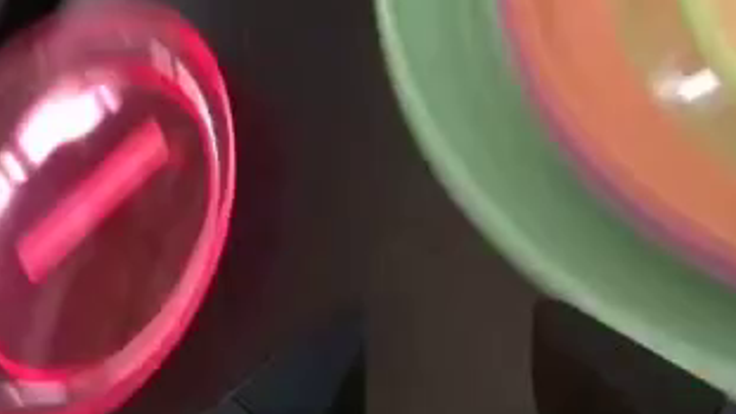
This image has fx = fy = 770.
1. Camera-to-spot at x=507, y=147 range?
about 17.1 centimetres
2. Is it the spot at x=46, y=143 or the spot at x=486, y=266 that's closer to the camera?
the spot at x=486, y=266
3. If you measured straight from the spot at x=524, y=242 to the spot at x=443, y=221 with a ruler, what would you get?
about 6.3 centimetres
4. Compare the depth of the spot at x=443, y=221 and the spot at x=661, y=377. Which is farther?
the spot at x=443, y=221
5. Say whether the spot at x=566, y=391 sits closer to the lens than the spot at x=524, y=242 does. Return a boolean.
true
